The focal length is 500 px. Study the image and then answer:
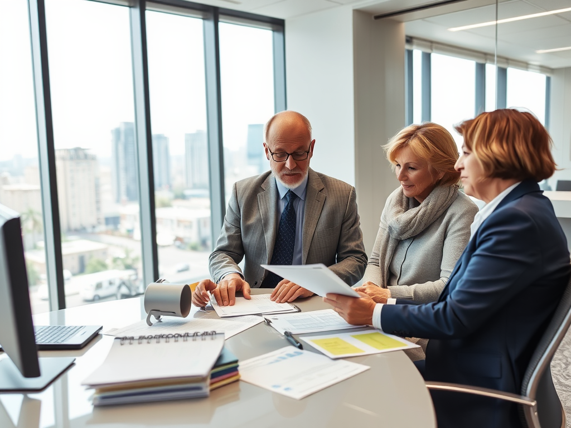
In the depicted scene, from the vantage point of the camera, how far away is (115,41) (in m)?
4.04

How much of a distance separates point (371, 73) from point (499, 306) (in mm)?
3718

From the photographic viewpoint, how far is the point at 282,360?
1277mm

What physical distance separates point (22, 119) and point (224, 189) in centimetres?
181

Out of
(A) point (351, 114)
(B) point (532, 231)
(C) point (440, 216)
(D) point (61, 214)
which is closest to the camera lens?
(B) point (532, 231)

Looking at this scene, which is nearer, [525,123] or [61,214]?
[525,123]

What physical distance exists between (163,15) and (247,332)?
11.9 ft

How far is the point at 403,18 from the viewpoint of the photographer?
468 centimetres

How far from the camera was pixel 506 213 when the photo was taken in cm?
127

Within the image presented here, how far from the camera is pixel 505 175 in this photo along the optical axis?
4.47ft

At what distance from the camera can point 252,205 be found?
242cm

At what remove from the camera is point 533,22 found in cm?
393

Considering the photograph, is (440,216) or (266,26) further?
(266,26)

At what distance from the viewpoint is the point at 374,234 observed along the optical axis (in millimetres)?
4883

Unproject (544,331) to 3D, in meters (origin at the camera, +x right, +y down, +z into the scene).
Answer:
(0.66, 0.30, 1.27)

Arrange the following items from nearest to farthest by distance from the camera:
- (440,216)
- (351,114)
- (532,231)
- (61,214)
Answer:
(532,231) < (440,216) < (61,214) < (351,114)

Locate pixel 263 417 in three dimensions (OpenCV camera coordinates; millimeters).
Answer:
(-45, 411, 1004)

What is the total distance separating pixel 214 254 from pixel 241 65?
9.90ft

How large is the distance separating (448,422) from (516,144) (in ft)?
2.57

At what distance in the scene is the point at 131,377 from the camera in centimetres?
105

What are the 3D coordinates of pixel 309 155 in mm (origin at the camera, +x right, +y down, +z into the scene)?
(112, -276, 2354)

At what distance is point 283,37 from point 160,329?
13.6ft

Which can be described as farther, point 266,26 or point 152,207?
point 266,26
